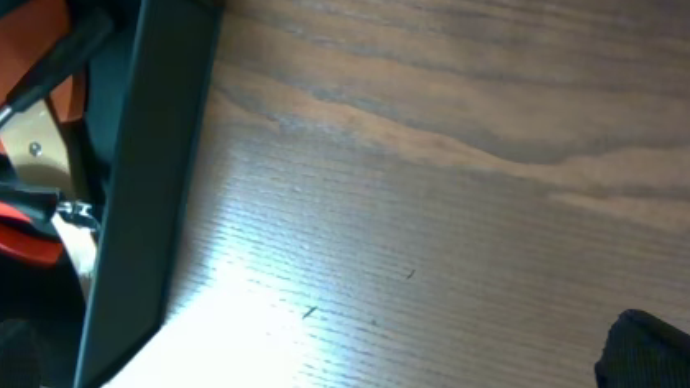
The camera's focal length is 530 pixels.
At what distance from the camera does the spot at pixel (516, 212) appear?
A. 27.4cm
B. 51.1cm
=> A
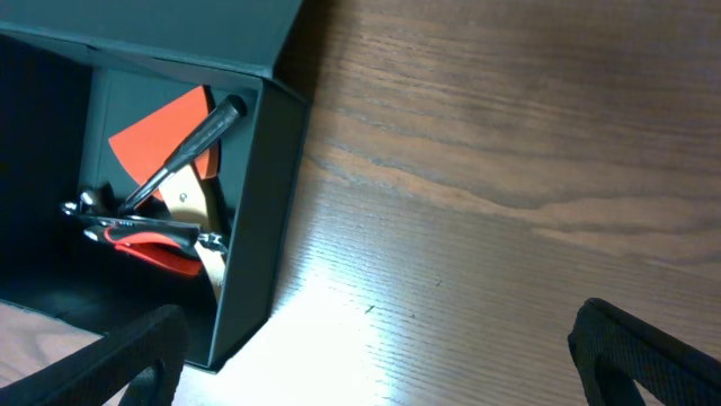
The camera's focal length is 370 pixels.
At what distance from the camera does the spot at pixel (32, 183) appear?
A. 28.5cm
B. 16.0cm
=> A
